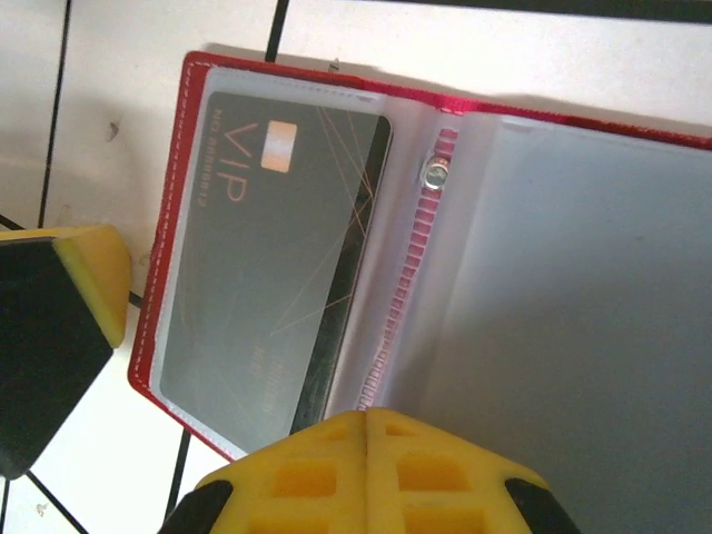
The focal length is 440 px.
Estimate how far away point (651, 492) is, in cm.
7.6
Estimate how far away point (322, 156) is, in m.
0.099
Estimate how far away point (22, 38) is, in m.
0.173
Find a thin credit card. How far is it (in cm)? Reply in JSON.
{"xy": [287, 171], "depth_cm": 10.4}
